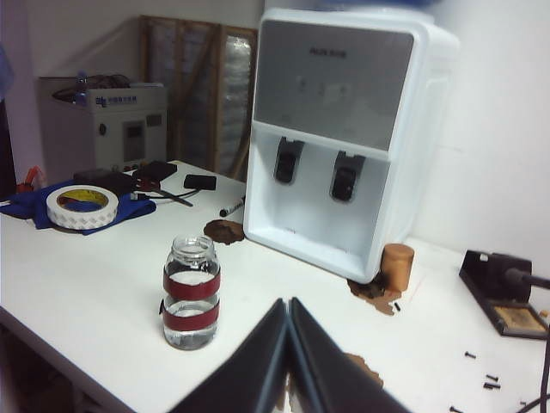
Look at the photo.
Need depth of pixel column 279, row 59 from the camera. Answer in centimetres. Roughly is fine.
56

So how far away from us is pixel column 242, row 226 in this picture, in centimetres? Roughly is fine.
76

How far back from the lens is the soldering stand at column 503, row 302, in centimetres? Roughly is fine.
58

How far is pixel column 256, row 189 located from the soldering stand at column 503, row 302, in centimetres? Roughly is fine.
42

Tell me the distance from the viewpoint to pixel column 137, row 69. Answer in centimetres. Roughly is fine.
234

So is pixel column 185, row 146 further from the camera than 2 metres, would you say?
yes

